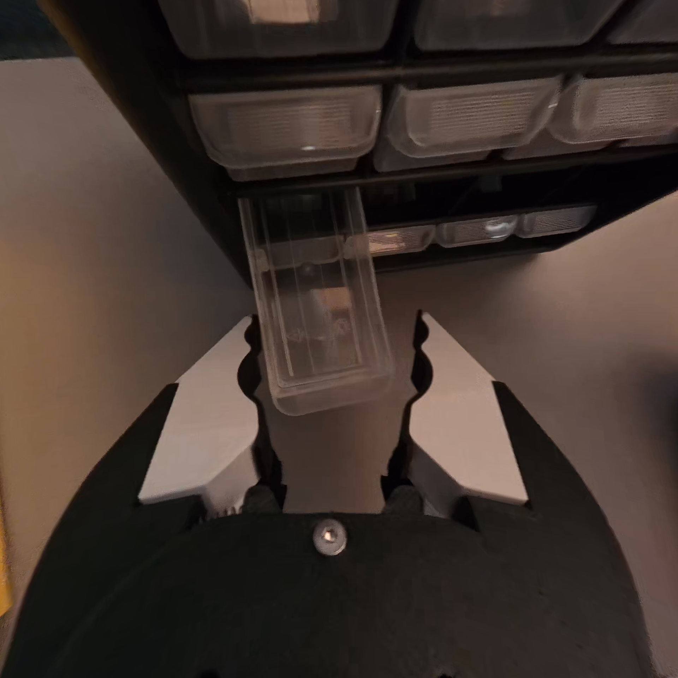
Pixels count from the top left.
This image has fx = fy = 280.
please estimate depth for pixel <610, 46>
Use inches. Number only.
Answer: 3.4
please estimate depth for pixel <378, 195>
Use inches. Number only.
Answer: 6.6
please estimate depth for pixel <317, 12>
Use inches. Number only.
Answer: 2.6
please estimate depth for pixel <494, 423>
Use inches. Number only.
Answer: 3.0
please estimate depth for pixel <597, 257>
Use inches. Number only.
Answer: 10.3
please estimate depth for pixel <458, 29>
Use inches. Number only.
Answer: 3.0
